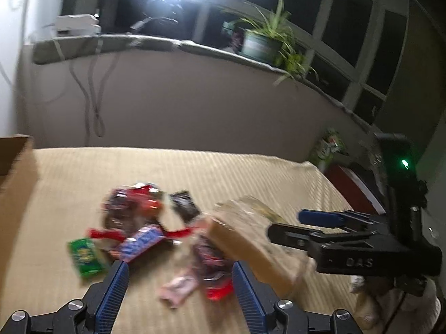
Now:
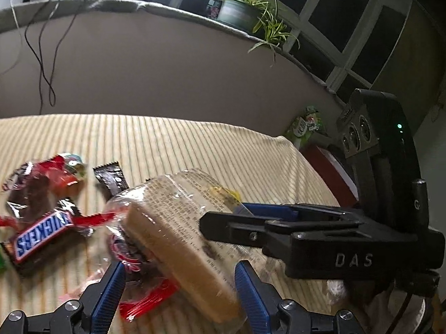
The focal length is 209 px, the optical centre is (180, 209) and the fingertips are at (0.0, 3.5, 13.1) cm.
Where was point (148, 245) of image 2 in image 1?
[227, 248]
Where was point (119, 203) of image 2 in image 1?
[202, 220]
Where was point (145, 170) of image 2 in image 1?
[207, 197]
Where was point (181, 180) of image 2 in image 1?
[242, 203]
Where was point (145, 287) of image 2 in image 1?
[224, 277]
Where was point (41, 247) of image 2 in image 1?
[142, 253]
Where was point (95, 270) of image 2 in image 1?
[181, 270]
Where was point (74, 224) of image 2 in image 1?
[165, 236]
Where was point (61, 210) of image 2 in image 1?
[153, 226]
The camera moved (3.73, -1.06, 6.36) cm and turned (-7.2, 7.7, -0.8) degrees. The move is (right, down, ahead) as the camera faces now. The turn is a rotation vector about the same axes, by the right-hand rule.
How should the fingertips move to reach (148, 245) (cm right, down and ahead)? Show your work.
Same point in image 1: (227, 248)
Lens distortion: small
Corrected for the turn = (227, 248) rotated by (7.2, -7.7, 0.8) degrees = (197, 221)
Parallax in x = 197 - 148 = 49 px
Pixels from centre = 197 - 180 = 17 px
Depth = (focal length * move right - pixels from centre * move ahead) / parallax = (209 * 3.73 - 17 * 6.36) / 49 = (779.57 - 108.12) / 49 = 671.45 / 49 = 13.7 cm
Right of the camera = (x - centre x) * depth / focal length = (148 - 180) * 13.7 / 209 = -2.1 cm
Down from the camera = (y - centre y) * depth / focal length = (245 - 209) * 13.7 / 209 = 2.4 cm
Offset = (right, down, depth) - fingertips = (-2.1, 2.4, 13.7) - (0.0, 3.5, 13.1) = (-2.1, -1.1, 0.6) cm
Between the fingers? maybe
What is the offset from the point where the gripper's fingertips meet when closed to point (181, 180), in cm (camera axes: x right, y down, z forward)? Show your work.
Same point in image 1: (242, 203)
Lens distortion: too large to triangulate
Depth: about 15.6 cm
Right of the camera = (x - centre x) * depth / focal length = (181 - 180) * 15.6 / 209 = 0.1 cm
Down from the camera = (y - centre y) * depth / focal length = (180 - 209) * 15.6 / 209 = -2.2 cm
Offset = (right, down, depth) - fingertips = (0.1, -2.2, 15.6) - (0.0, 3.5, 13.1) = (0.1, -5.7, 2.5) cm
Between the fingers? no
